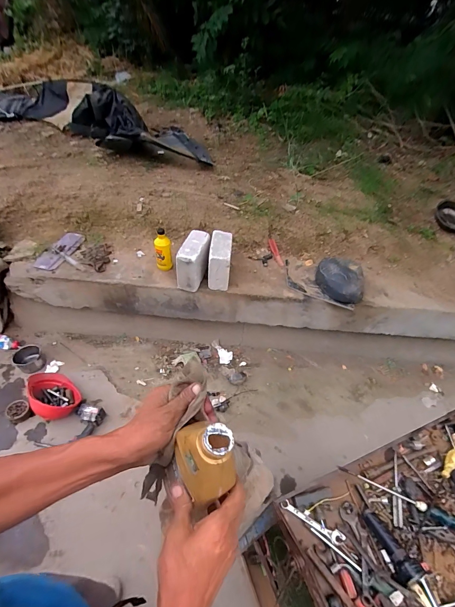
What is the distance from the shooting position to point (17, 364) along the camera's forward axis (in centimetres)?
162.5

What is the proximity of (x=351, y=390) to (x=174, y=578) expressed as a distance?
5.406ft

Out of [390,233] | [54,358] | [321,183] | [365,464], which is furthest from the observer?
[321,183]

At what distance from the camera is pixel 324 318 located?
5.341 feet

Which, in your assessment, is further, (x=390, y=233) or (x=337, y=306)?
(x=390, y=233)

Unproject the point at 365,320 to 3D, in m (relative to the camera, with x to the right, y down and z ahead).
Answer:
(0.722, 0.094, 1.606)

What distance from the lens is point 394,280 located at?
5.566 ft

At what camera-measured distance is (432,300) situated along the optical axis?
5.226 ft

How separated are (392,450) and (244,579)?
0.74m

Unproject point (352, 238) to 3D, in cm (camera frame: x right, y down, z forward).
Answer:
(74.4, -38.2, 187.4)

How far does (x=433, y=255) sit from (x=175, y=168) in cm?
177.8

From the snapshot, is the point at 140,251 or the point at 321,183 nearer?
the point at 140,251

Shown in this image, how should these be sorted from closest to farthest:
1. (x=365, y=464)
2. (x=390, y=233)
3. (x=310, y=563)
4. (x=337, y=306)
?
1. (x=310, y=563)
2. (x=365, y=464)
3. (x=337, y=306)
4. (x=390, y=233)

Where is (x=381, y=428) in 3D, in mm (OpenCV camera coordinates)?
(812, 659, 1579)

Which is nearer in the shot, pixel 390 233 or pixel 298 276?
pixel 298 276

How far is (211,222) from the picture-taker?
1.96m

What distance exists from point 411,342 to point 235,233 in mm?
1221

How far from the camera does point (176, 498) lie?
0.38 meters

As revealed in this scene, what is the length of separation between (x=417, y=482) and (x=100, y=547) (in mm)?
1177

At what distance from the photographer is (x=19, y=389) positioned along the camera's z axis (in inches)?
61.69

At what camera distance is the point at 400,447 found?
2.613 feet

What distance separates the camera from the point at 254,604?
991mm

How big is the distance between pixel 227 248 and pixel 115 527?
1.29 meters
